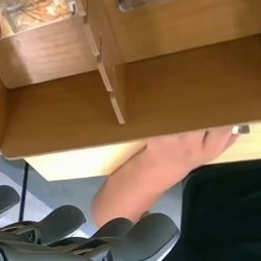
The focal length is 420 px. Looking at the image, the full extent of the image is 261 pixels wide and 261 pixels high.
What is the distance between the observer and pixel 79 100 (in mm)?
303

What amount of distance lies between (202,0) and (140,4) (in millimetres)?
38

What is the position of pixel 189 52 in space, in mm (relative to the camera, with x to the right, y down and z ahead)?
(39, -53, 296)

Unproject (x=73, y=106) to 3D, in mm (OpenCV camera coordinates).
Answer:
(-42, -18, 303)

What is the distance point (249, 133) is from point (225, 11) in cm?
31.8

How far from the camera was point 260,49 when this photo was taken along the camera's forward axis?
11.13 inches

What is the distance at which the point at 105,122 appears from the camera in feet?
0.94

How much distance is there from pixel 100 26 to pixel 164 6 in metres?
0.04

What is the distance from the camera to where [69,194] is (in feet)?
10.17

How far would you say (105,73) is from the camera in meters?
0.26

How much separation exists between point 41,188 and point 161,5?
284.9cm

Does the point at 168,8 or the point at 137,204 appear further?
the point at 137,204

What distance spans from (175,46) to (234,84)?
4.9 cm

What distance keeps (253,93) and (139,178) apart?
0.36 meters

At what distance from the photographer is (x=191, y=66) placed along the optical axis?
11.44 inches

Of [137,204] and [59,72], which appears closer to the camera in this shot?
[59,72]

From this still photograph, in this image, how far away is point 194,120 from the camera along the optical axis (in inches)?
10.69

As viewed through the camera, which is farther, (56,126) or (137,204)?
(137,204)

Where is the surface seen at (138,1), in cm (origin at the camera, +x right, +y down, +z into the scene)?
(0.4, -8.3, 27.4)

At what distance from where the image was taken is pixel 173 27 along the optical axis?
0.29m

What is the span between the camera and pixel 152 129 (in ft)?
0.91
